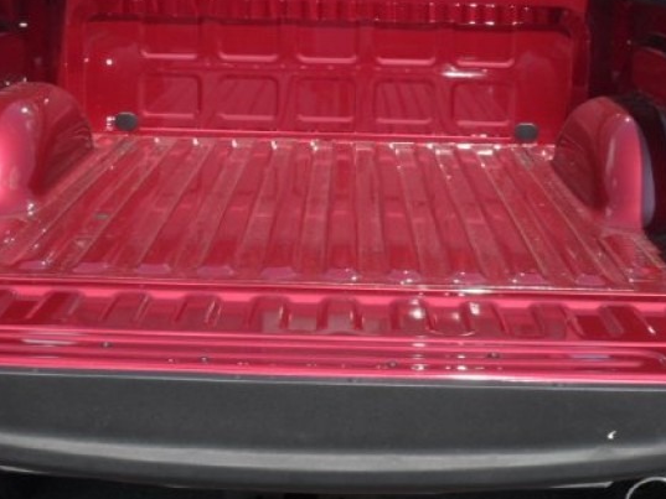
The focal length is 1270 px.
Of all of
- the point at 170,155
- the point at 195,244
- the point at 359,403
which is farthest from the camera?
the point at 170,155

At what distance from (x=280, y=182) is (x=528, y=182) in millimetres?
799

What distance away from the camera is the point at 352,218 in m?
3.69

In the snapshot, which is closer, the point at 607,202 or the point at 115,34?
the point at 607,202

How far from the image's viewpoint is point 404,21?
449 cm

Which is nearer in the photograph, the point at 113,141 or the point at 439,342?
the point at 439,342

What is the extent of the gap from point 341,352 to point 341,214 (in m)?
1.08

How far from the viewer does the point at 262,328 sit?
9.22 feet

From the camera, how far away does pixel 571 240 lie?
11.5 feet

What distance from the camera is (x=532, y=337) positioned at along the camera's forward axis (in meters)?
2.79

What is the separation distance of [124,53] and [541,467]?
253 centimetres

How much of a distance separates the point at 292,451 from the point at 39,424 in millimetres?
505

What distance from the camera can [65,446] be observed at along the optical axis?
2544 millimetres

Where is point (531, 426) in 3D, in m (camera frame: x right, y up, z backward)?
(0.39, -0.34, -2.52)

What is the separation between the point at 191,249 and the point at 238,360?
803 millimetres

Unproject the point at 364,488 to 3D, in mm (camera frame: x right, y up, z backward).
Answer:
(60, -466, -2525)

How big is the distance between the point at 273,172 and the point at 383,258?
916 mm

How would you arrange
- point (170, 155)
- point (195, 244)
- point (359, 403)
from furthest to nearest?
point (170, 155), point (195, 244), point (359, 403)

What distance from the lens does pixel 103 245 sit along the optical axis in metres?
3.39

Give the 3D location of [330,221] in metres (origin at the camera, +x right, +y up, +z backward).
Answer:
(-0.01, 0.08, -3.65)

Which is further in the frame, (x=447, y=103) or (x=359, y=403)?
(x=447, y=103)

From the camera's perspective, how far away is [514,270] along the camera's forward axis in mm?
3250

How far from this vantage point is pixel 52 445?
2.55m
